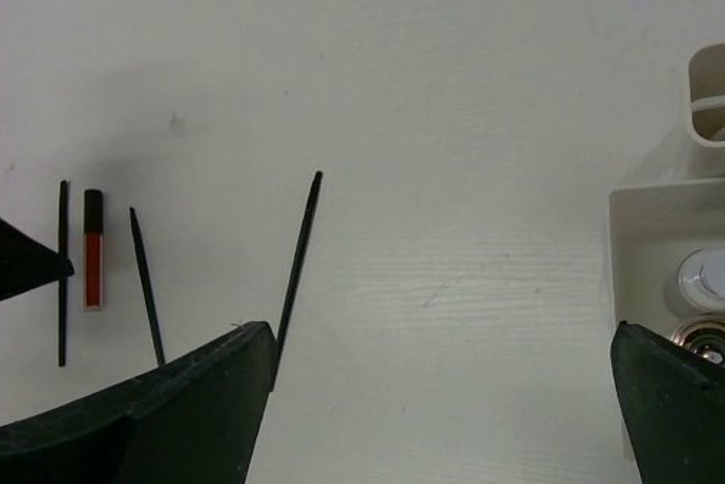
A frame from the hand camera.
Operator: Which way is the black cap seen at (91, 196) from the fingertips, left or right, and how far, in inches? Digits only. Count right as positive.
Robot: -11.6
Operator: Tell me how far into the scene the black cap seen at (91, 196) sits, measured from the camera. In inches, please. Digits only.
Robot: 18.6
